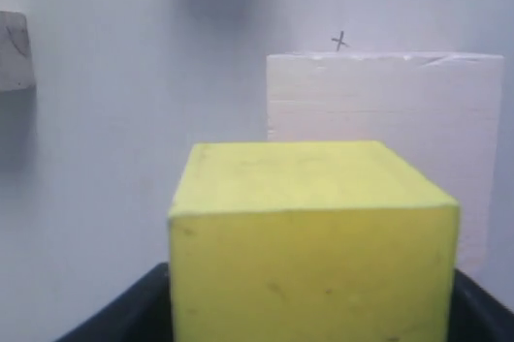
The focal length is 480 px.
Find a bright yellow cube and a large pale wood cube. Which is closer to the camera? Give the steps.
Bright yellow cube: at (313, 248), depth ≈ 8.5 cm
Large pale wood cube: at (430, 105), depth ≈ 16.3 cm
Depths: 8.5 < 16.3
Closer to the camera: bright yellow cube
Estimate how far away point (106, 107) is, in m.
0.261
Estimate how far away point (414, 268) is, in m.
0.089
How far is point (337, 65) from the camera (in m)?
0.162
